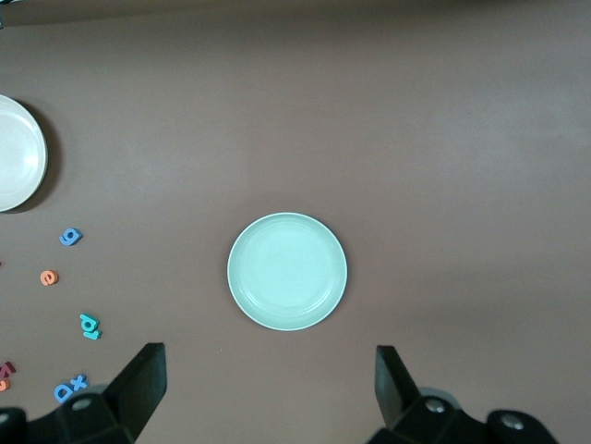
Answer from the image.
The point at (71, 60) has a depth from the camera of 23.8 in.
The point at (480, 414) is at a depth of 24.5 in.
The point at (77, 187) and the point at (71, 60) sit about 8.5 in from each other.
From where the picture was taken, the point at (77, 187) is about 24.3 in away.
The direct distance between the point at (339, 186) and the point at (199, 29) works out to 13.9 in.
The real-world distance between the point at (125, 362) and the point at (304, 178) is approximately 18.0 in.
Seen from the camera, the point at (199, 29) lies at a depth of 23.4 in.
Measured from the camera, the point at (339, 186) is 23.8 in away.
